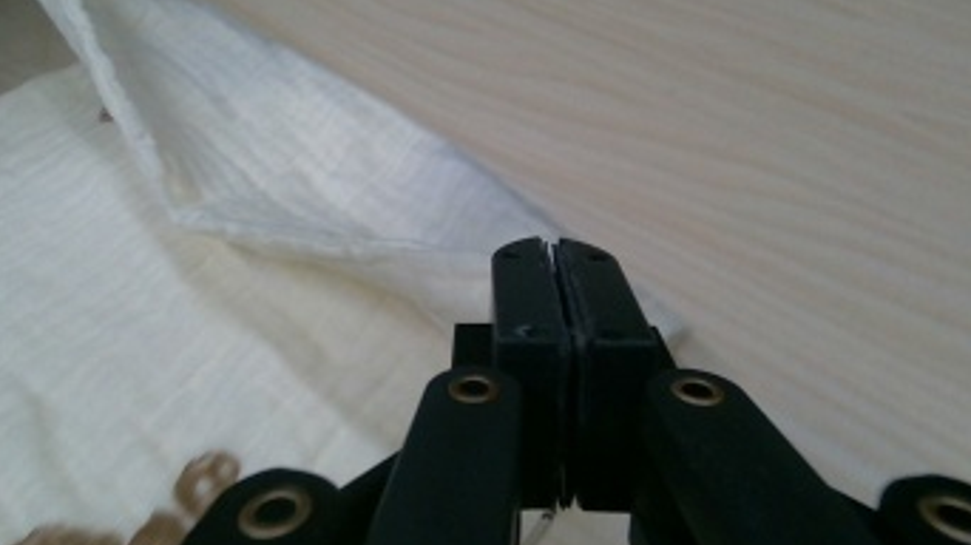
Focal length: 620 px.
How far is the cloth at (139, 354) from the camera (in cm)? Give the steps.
Real size ≈ 18.4 cm
Edge pixels: (51, 525), (296, 54)
Size in pixels = sqrt((296 - 51)^2 + (525 - 54)^2) = 531 px
Distance from the camera = focal length * real size / size in pixels = 620 * 18.4 / 531 = 21.5 cm
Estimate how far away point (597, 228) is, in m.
0.210
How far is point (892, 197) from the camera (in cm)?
21.1
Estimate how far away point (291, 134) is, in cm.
23.7
